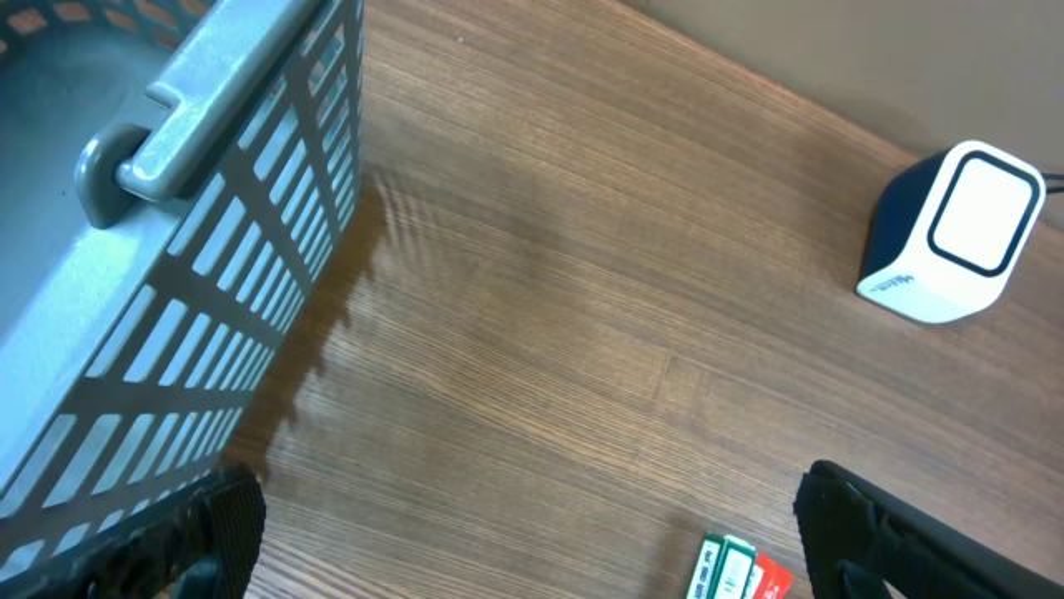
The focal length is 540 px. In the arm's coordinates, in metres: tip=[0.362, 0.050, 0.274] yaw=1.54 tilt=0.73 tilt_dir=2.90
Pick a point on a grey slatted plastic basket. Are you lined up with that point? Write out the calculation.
Grey slatted plastic basket: at (183, 105)
Where the gripper would land if lowered vertically: (452, 452)
Offset right in the image ≈ -0.074 m
Offset up in the image ≈ 0.080 m
Image right, in the arm's axes = (cos(yaw), sin(yaw)) = (cos(1.54), sin(1.54)) = (0.031, 1.000)
Image up, in the arm's axes = (-sin(yaw), cos(yaw)) = (-1.000, 0.031)
Move = offset right * image right + offset up * image up = -0.074 * (0.031, 1.000) + 0.080 * (-1.000, 0.031) = (-0.082, -0.072) m
Goal = tip + move = (0.362, 0.050) + (-0.082, -0.072) = (0.280, -0.022) m
Length of the move = sqrt((-0.082)^2 + (-0.072)^2) = 0.109 m
Lined up (within 0.02 m)? 0.109 >= 0.02, so no
